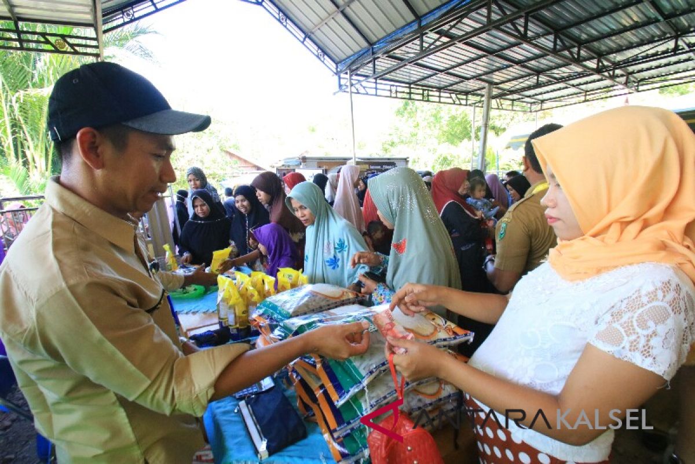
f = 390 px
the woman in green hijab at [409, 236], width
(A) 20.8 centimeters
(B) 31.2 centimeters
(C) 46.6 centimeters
C
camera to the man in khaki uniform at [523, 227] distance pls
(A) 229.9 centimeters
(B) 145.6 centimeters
B
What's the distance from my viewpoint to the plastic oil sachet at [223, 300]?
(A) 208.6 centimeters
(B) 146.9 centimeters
B
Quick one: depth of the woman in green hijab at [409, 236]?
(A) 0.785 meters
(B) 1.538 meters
B
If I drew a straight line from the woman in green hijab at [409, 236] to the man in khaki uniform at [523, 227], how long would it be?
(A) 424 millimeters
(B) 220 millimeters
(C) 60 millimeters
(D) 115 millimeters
A
